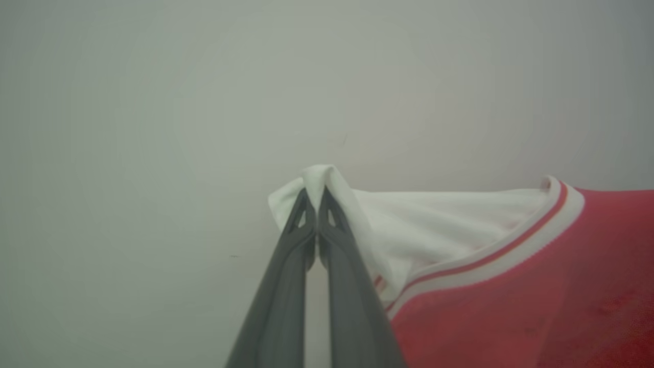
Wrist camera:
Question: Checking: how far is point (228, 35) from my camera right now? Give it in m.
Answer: 0.256 meters, roughly.

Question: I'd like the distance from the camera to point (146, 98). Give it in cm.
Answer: Point (146, 98) sits about 25.0 centimeters away.

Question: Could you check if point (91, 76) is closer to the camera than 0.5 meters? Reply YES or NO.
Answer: YES

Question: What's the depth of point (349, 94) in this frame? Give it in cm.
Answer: It's 29.3 centimeters away.

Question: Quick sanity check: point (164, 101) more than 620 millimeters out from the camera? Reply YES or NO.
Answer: NO

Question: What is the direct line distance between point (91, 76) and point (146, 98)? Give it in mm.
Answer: They're about 54 millimeters apart.

